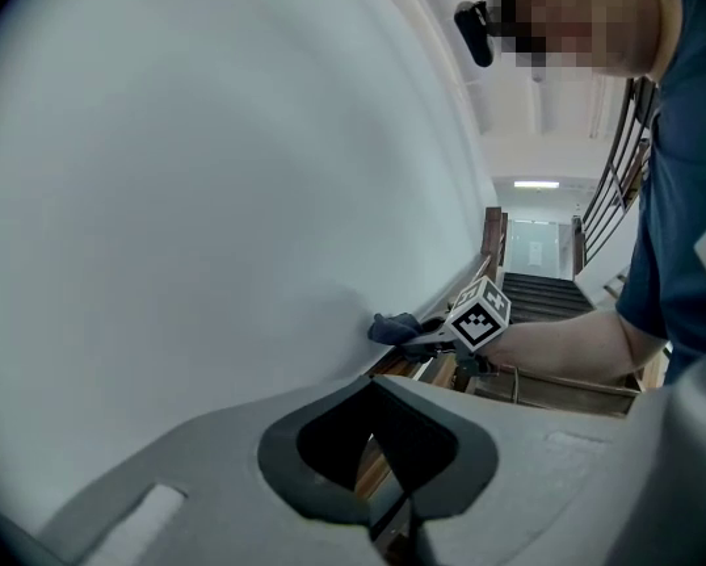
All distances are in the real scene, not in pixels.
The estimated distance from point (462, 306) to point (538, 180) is 17.5 feet.
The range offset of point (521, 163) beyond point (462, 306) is 9.4 feet.
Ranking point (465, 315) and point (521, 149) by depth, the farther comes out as point (521, 149).
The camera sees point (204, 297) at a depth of 0.6 feet.
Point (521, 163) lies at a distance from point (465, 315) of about 17.6 feet.
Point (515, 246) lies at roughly 13.7 feet from the camera.
